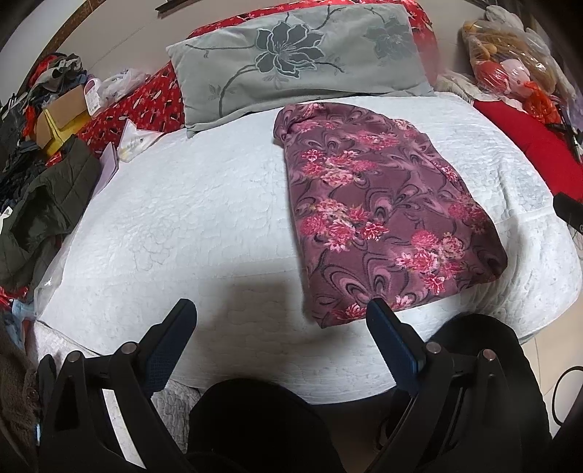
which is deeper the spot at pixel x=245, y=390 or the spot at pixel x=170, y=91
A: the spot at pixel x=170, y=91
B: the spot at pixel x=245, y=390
A: the spot at pixel x=170, y=91
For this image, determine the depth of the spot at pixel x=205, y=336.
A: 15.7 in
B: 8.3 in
B: 8.3 in
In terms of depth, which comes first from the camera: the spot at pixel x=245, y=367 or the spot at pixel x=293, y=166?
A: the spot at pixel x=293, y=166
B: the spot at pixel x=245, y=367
B: the spot at pixel x=245, y=367
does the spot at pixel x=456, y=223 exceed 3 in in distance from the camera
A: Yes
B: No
A: Yes
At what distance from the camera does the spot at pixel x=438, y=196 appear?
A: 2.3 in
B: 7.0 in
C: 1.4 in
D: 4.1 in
B: 7.0 in
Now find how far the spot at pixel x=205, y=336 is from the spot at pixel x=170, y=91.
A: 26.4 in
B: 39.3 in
A: 26.4 in
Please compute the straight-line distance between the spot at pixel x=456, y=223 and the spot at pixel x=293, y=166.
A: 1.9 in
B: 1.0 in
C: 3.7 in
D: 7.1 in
D: 7.1 in
